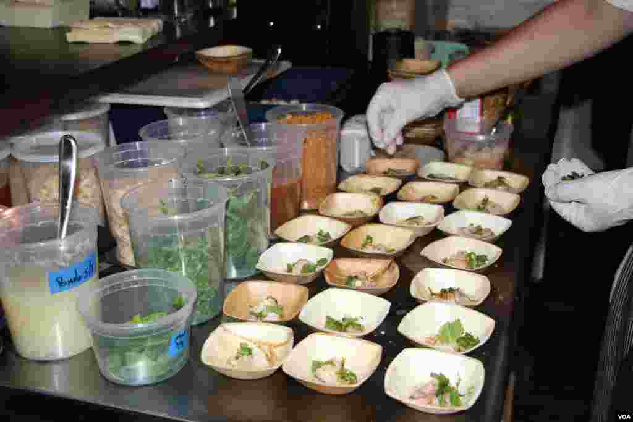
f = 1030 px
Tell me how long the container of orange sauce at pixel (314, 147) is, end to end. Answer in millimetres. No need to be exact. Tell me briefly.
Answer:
around 154 millimeters
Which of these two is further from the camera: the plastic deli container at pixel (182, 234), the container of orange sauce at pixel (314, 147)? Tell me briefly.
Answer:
The container of orange sauce is further.
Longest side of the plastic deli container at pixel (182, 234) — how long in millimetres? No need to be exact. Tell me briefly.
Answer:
About 169 millimeters, I think.
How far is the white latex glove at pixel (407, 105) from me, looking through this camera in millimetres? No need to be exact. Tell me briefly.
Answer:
The depth is 1622 millimeters.
